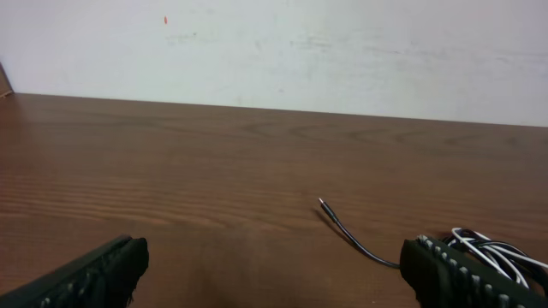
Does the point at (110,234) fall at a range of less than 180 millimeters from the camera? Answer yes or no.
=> No.
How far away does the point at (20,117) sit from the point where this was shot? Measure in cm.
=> 50.1 centimeters.
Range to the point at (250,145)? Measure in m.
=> 0.475 meters.
